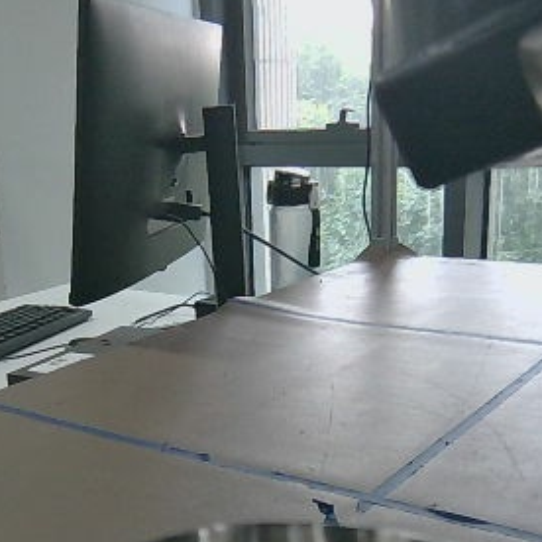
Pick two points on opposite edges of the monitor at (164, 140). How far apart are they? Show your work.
True span ≈ 31.2 cm
Edges: (160, 270), (168, 15)
Span in pixels = √((168 − 160)² + (270 − 15)²) = 255 px
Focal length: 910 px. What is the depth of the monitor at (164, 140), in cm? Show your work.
Depth = focal length × true span ÷ span in pixels = 910 × 31.2 ÷ 255 = 111.3 cm
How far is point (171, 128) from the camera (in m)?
1.166
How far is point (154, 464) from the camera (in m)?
0.656
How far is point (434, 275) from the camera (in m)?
1.239
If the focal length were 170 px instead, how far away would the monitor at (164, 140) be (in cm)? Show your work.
Depth = focal length × true span ÷ span in pixels = 170 × 31.2 ÷ 255 = 20.8 cm
